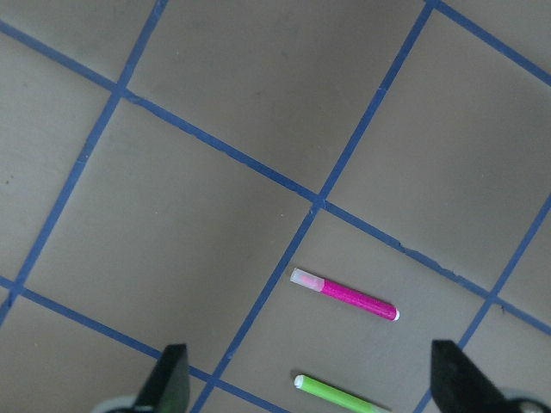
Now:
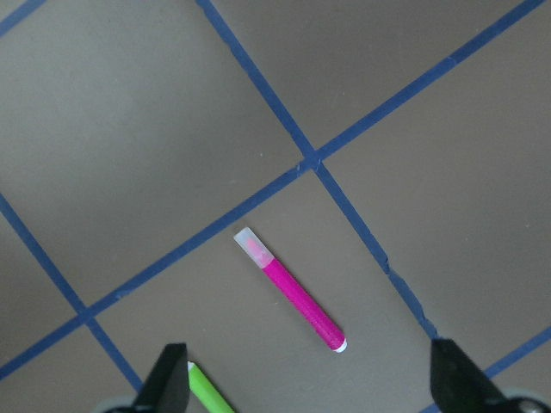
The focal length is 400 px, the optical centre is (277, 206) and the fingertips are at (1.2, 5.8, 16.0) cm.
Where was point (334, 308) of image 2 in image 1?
[379, 292]
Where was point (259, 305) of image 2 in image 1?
[328, 315]
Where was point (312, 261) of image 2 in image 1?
[351, 268]
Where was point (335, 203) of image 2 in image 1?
[348, 223]
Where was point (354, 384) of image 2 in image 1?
[415, 334]
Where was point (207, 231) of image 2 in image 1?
[270, 284]
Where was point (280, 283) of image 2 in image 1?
[336, 295]
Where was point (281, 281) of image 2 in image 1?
[337, 293]
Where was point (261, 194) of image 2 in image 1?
[294, 241]
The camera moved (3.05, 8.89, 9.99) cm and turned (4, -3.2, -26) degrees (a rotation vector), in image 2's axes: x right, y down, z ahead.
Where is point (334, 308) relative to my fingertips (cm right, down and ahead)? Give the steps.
Match in image 1: (379, 292)
Lens distortion: small
Without the rotation = (379, 292) rotated by (-4, 3.2, 26) degrees = (348, 365)
Shift in y = 365 - 308 = 57 px
Pixels from centre = 365 - 206 = 159 px
Depth = (focal length * move down - pixels from centre * move ahead) / shift = (400 * 8.89 - 159 * 9.99) / 57 = (3556 - 1588.41) / 57 = 1967.59 / 57 = 34.5 cm
Right of the camera = (x - centre x) * depth / focal length = (334 - 277) * 34.5 / 400 = 4.9 cm
Down from the camera = (y - centre y) * depth / focal length = (308 - 206) * 34.5 / 400 = 8.8 cm
From the fingertips = (right, down, depth) - fingertips = (4.9, 8.8, 34.5) - (1.2, 5.8, 16.0) = (3.7, 3.0, 18.5) cm
Between the fingers? no
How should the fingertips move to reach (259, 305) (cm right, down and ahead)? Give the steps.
Match in image 1: (328, 315)
Lens distortion: small
Without the rotation = (328, 315) rotated by (-4, 3.2, 26) degrees = (291, 362)
Shift in y = 362 - 305 = 57 px
Pixels from centre = 362 - 206 = 156 px
Depth = (focal length * move down - pixels from centre * move ahead) / shift = (400 * 8.89 - 156 * 9.99) / 57 = (3556 - 1558.44) / 57 = 1997.56 / 57 = 35.0 cm
Right of the camera = (x - centre x) * depth / focal length = (259 - 277) * 35.0 / 400 = -1.6 cm
Down from the camera = (y - centre y) * depth / focal length = (305 - 206) * 35.0 / 400 = 8.7 cm
From the fingertips = (right, down, depth) - fingertips = (-1.6, 8.7, 35.0) - (1.2, 5.8, 16.0) = (-2.8, 2.9, 19.0) cm
Between the fingers? no
